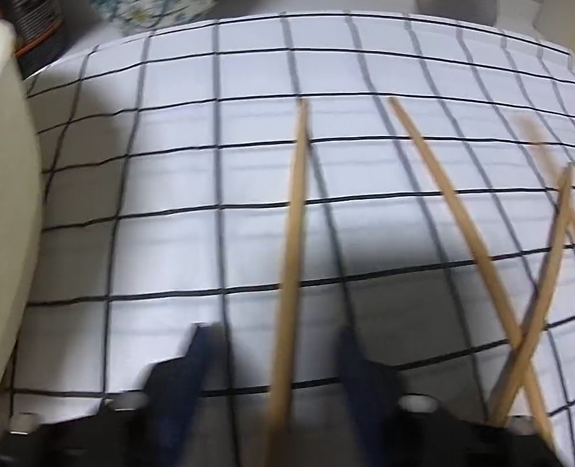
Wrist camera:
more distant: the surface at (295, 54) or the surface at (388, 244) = surface at (295, 54)
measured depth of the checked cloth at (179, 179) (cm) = 16
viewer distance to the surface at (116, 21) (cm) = 21
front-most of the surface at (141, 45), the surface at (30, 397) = surface at (30, 397)
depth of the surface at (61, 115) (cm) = 19
